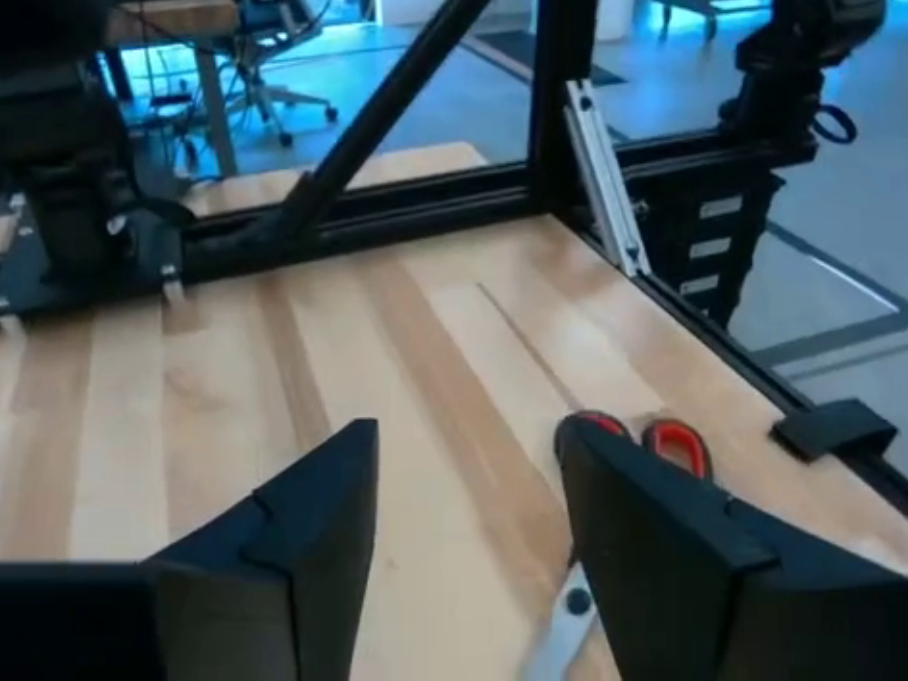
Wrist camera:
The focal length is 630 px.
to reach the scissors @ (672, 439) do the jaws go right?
Yes.

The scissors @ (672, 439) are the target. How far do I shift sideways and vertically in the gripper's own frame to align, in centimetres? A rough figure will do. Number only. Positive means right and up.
[12, -10]

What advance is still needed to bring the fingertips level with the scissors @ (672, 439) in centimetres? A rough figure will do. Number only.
18

